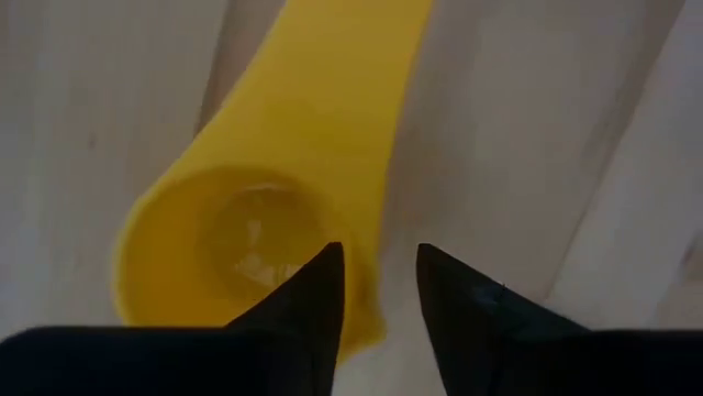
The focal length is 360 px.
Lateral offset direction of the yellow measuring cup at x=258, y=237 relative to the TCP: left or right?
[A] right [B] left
[B]

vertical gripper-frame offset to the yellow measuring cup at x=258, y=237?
Up: 0.008 m

